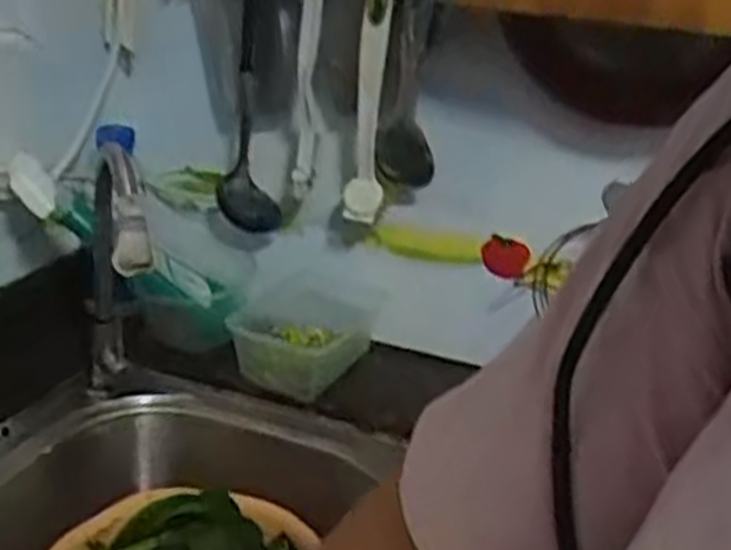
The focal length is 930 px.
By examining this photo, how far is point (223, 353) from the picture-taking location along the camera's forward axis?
3.504 feet

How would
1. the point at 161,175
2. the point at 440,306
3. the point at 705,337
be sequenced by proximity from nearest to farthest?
the point at 705,337
the point at 440,306
the point at 161,175

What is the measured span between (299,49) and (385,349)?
1.183ft

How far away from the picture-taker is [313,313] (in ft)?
3.524

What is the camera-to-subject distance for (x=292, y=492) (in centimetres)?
105.5

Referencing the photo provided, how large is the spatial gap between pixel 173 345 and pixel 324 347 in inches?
6.52

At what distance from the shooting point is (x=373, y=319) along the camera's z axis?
1.082 m

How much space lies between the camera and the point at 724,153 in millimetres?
236

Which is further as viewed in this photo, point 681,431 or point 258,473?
point 258,473

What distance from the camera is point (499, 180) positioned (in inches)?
44.24

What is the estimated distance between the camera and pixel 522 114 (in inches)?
43.84

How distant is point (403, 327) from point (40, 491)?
42.5 centimetres

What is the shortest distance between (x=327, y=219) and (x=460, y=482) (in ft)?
2.934

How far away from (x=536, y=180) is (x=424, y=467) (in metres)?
0.863

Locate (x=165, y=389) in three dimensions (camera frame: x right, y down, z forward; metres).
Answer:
(-0.221, 0.127, 1.029)

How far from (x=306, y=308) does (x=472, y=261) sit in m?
0.224

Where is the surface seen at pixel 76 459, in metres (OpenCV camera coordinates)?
(-0.291, 0.186, 0.943)

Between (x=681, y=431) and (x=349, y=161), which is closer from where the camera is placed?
(x=681, y=431)

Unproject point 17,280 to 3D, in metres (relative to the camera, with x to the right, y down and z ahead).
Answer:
(-0.397, 0.006, 1.061)

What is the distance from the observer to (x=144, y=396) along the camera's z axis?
1.012 meters

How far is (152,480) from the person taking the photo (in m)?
1.014

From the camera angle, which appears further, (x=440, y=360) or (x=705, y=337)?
(x=440, y=360)

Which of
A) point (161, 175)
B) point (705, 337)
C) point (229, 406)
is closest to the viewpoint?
point (705, 337)
